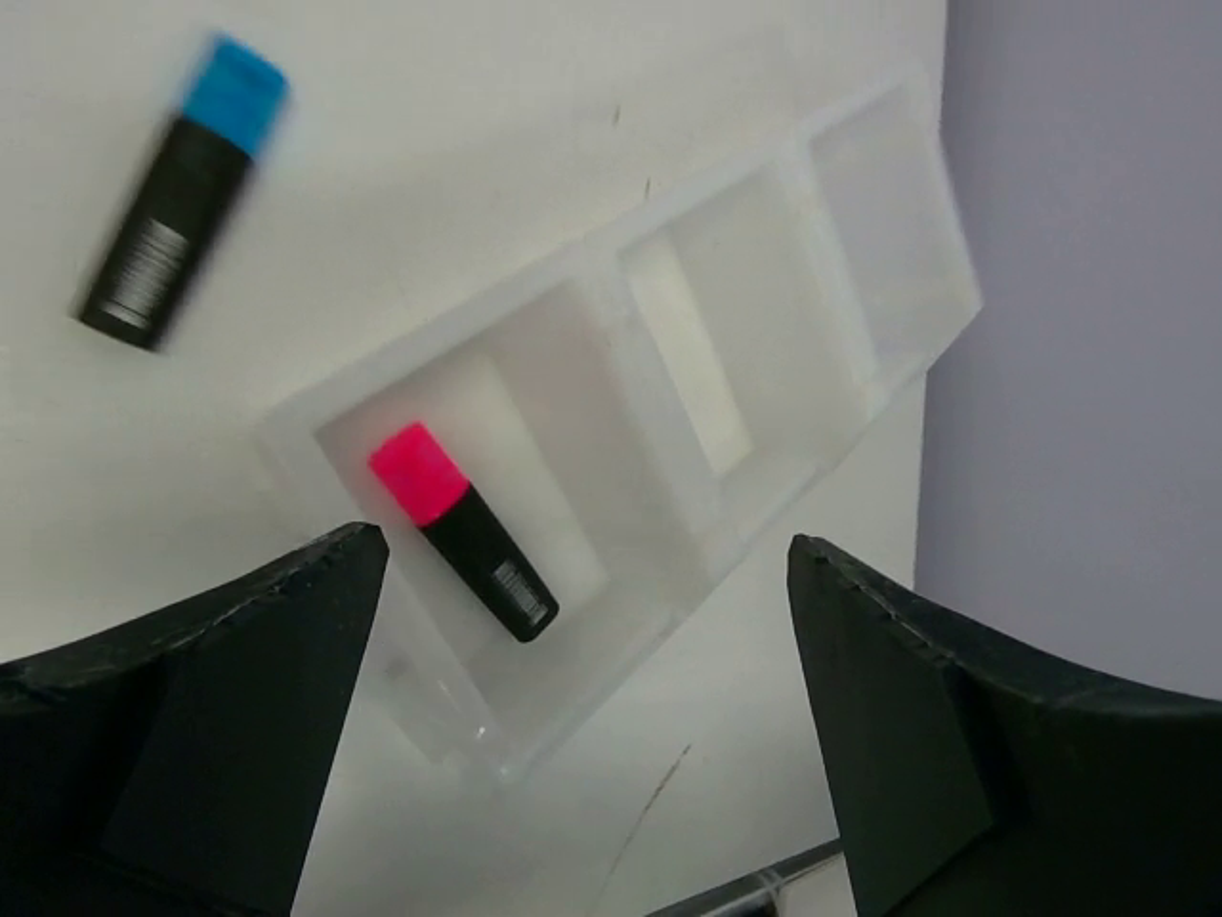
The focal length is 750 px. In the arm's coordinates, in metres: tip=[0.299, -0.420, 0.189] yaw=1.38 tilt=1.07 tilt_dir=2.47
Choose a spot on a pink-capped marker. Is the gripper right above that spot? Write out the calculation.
Pink-capped marker: pixel (430, 488)
Where the gripper would land: (305, 510)
Offset right in the image ≈ 0.040 m
Offset up in the image ≈ 0.009 m
Image right, in the arm's axes = (cos(yaw), sin(yaw)) = (cos(1.38), sin(1.38)) = (0.190, 0.982)
Image up, in the arm's axes = (-sin(yaw), cos(yaw)) = (-0.982, 0.190)
Move = offset right × image right + offset up × image up = 0.040 × (0.190, 0.982) + 0.009 × (-0.982, 0.190) = (-0.001, 0.041) m
Goal = tip + move = (0.299, -0.420) + (-0.001, 0.041) = (0.298, -0.379) m
Distance to move = √((-0.001)² + 0.041²) = 0.041 m
Lined up (within 0.02 m)? 0.041 ≥ 0.02, so no
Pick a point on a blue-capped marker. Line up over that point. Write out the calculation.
Blue-capped marker: pixel (214, 142)
Where the gripper would land: (305, 510)
Offset right in the image ≈ -0.035 m
Offset up in the image ≈ 0.120 m
Image right, in the arm's axes = (cos(yaw), sin(yaw)) = (cos(1.38), sin(1.38)) = (0.190, 0.982)
Image up, in the arm's axes = (-sin(yaw), cos(yaw)) = (-0.982, 0.190)
Move = offset right × image right + offset up × image up = -0.035 × (0.190, 0.982) + 0.120 × (-0.982, 0.190) = (-0.124, -0.012) m
Goal = tip + move = (0.299, -0.420) + (-0.124, -0.012) = (0.175, -0.432) m
Distance to move = √((-0.124)² + (-0.012)²) = 0.125 m
Lined up before moving (within 0.02 m)? 0.125 ≥ 0.02, so no
